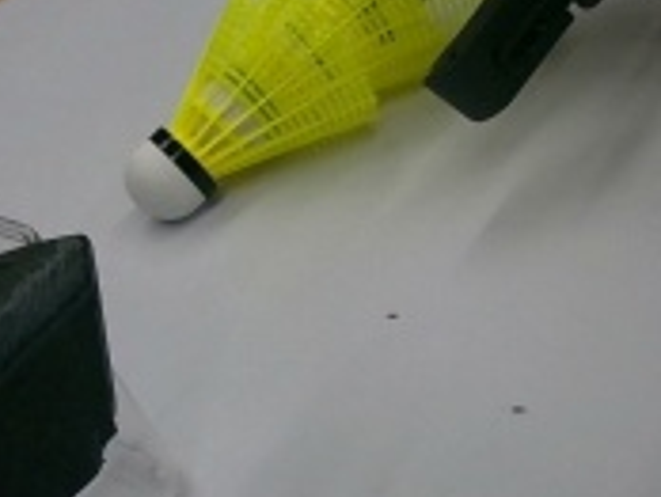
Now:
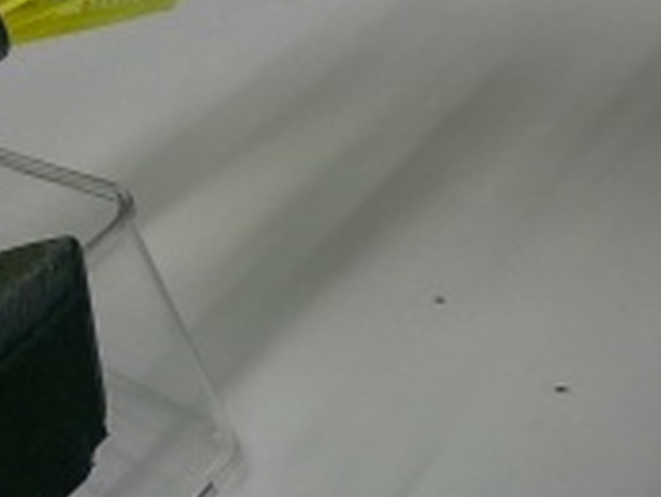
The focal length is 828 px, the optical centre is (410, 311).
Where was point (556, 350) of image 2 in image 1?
[515, 367]
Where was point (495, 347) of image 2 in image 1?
[452, 365]
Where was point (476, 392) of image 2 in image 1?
[432, 415]
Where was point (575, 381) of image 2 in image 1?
[535, 399]
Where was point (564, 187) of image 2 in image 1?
[521, 191]
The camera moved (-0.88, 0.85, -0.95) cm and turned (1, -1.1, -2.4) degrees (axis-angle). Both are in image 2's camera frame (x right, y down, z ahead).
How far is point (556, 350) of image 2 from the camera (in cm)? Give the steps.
Same point in image 1: (515, 367)
Lens distortion: small
Without the rotation = (515, 367) rotated by (-1, 1.1, 2.4) degrees = (529, 386)
Parallax in y = 386 - 350 = 36 px
Pixels from centre = 386 - 311 = 75 px
Depth = (focal length * move down - pixels from centre * move ahead) / parallax = (828 * 0.85 - 75 * (-0.95)) / 36 = (703.8 - (-71.25)) / 36 = 775.05 / 36 = 21.5 cm
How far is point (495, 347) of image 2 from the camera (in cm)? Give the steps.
Same point in image 1: (452, 365)
Lens distortion: small
Without the rotation = (452, 365) rotated by (-1, 1.1, 2.4) degrees = (465, 382)
Parallax in y = 382 - 347 = 35 px
Pixels from centre = 382 - 311 = 71 px
Depth = (focal length * move down - pixels from centre * move ahead) / parallax = (828 * 0.85 - 71 * (-0.95)) / 35 = (703.8 - (-67.45)) / 35 = 771.25 / 35 = 22.0 cm
